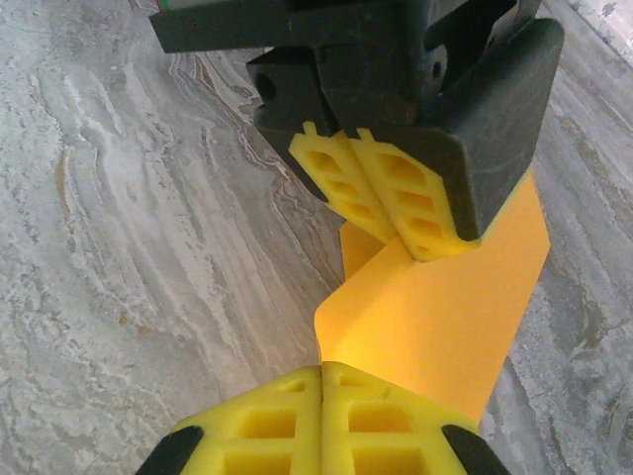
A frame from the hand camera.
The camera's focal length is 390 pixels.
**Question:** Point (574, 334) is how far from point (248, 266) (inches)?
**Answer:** 7

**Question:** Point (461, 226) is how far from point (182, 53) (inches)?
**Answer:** 6

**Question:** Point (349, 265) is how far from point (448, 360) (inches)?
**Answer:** 2

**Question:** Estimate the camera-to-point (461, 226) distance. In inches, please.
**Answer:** 4

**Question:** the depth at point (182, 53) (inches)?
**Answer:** 7

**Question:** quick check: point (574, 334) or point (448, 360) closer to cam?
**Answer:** point (448, 360)

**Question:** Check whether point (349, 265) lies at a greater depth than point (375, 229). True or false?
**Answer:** True.

